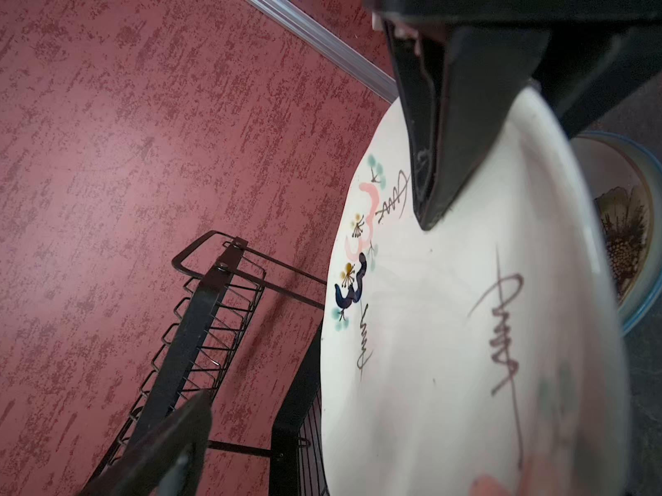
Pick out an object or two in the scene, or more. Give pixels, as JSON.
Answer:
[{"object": "plate", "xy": [450, 327]}]

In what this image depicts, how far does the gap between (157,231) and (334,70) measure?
49.3cm

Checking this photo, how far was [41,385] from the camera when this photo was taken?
506 mm

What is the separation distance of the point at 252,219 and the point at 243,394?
1.120ft

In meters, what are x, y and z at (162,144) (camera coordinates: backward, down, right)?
(-0.546, -0.181, -0.313)

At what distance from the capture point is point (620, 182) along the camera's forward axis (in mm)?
176

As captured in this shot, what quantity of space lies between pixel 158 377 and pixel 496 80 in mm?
273

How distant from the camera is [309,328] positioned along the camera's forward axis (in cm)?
63.4

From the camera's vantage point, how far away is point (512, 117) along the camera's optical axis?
65 millimetres

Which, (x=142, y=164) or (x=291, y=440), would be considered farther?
(x=142, y=164)

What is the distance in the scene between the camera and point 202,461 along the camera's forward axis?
93 mm

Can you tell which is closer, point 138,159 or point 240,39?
point 138,159

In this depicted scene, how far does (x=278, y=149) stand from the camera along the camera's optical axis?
1.991 ft

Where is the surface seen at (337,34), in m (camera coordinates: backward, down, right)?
(-0.602, -0.430, 0.017)

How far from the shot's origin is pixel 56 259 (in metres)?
0.505

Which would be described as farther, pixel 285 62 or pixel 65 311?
pixel 285 62

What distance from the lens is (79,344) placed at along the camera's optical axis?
0.517 metres

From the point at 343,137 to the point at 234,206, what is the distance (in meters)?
0.284
